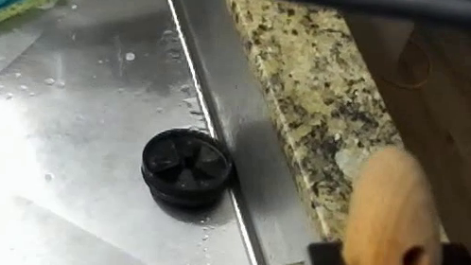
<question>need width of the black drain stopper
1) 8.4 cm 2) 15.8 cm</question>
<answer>1</answer>
